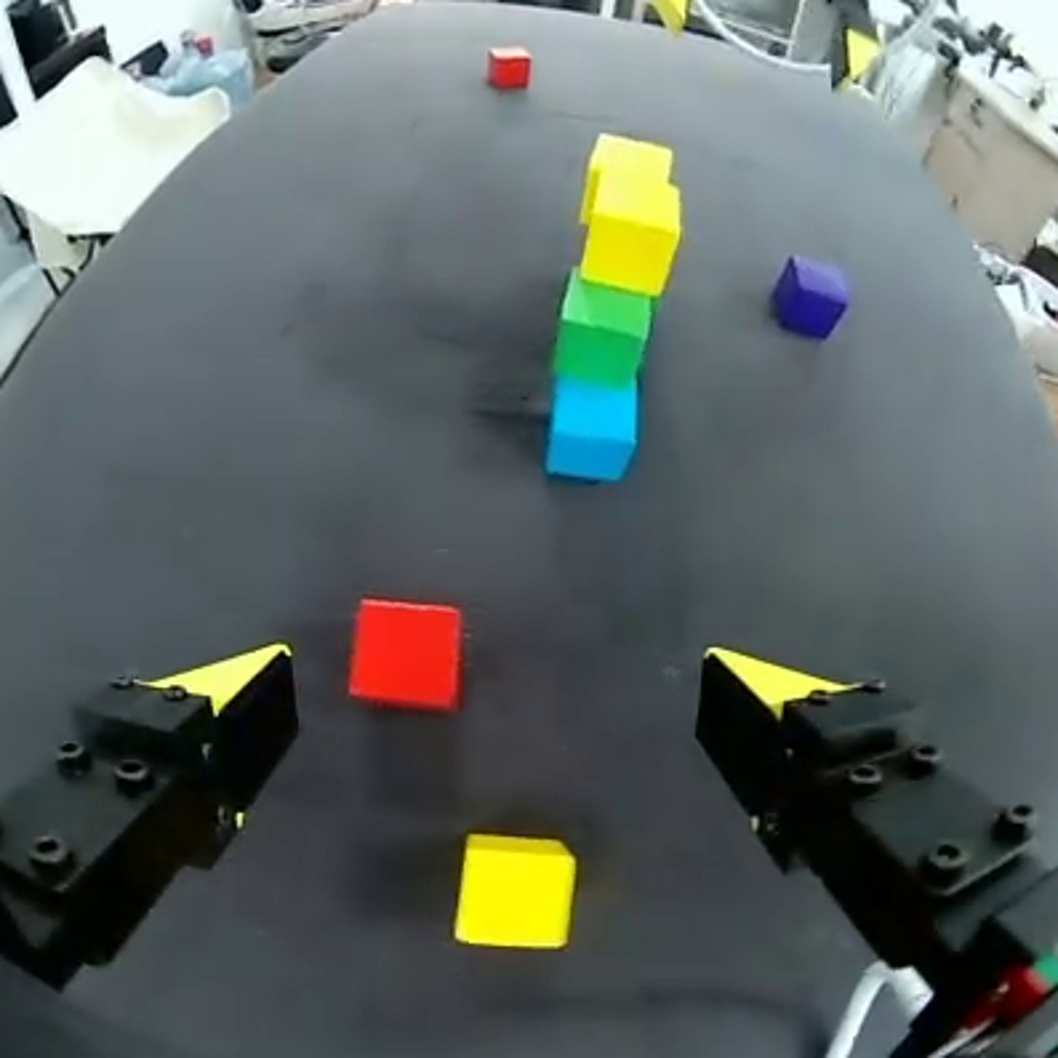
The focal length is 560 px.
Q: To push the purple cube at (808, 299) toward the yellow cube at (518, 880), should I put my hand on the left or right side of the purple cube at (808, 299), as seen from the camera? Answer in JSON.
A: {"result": "right"}
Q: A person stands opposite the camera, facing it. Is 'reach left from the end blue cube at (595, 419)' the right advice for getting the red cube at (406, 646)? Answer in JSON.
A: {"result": "no"}
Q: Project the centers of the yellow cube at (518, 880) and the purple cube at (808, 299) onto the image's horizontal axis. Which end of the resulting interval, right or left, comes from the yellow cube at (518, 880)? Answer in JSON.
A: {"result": "left"}
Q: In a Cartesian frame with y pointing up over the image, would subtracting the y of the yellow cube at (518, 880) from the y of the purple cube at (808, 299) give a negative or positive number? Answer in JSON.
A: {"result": "positive"}
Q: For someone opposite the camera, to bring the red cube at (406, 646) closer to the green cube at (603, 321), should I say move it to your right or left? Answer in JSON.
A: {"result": "left"}
